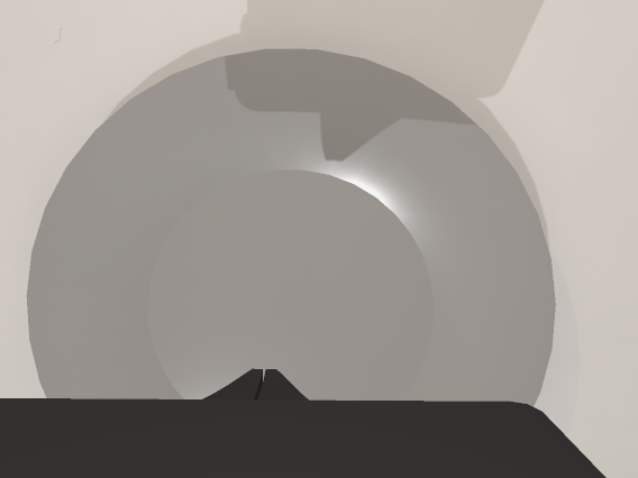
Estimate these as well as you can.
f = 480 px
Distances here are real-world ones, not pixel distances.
How distant is pixel column 558, row 423 from pixel column 90, row 276?
=> 23.7cm.
Can you estimate how far the plate at column 291, row 244 is from pixel column 531, row 191?
=> 11.4cm.
What distance is the plate at column 291, row 244 from the camera at?
=> 22.3cm.
So how far away from us is pixel column 590, row 458 in this picture?
=> 24.6cm.
Find the depth of pixel column 531, row 191.
=> 22.5cm.
Can you see whether pixel column 64, row 12 or pixel column 558, row 423 is farther from the camera?
=> Pixel column 558, row 423.
